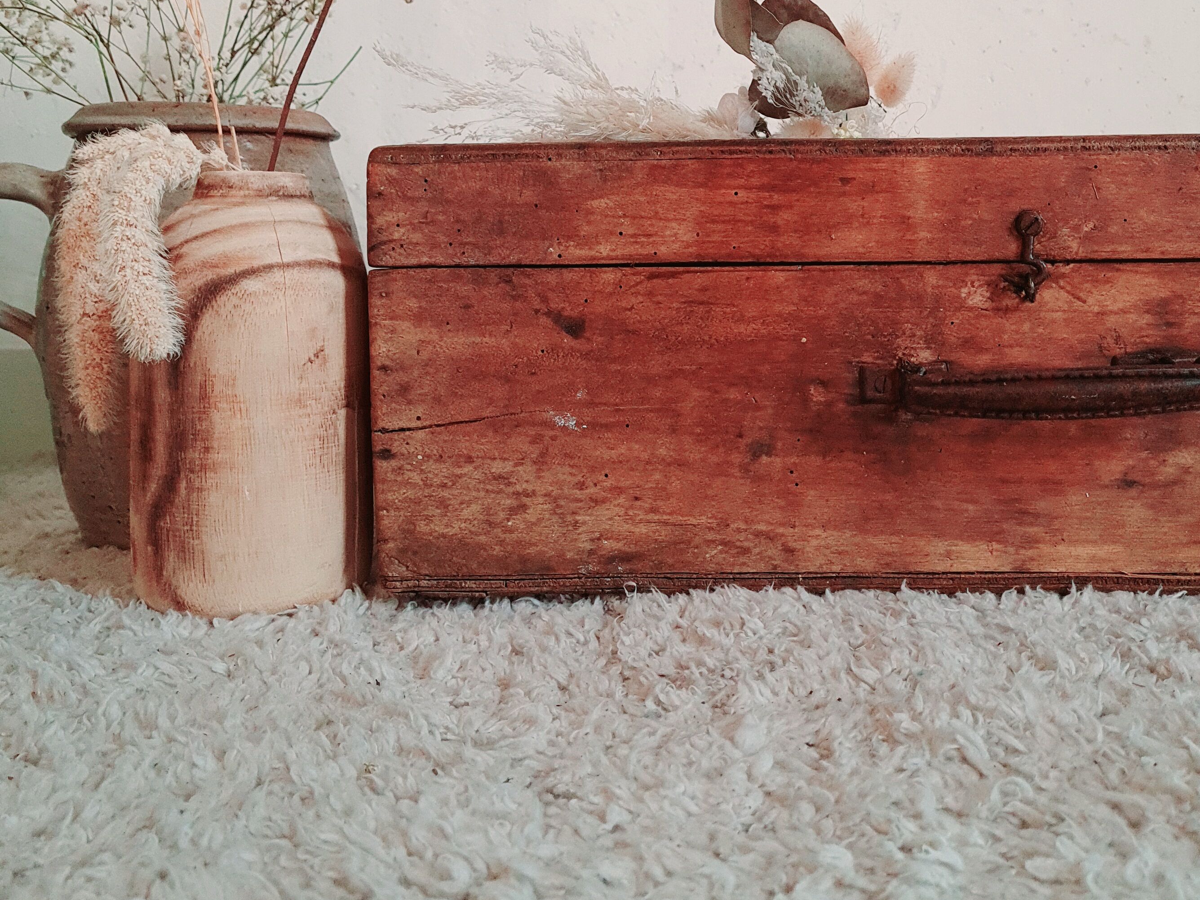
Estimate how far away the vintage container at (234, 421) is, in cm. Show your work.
Endpoints: (231, 168), (231, 618)
Real span ≈ 20.5 cm
Span in the image = 618 - 168 = 450 px
Focal length ≈ 1360 px
Depth = focal length * real span / span in the image = 1360 * 20.5 / 450 = 62.0 cm
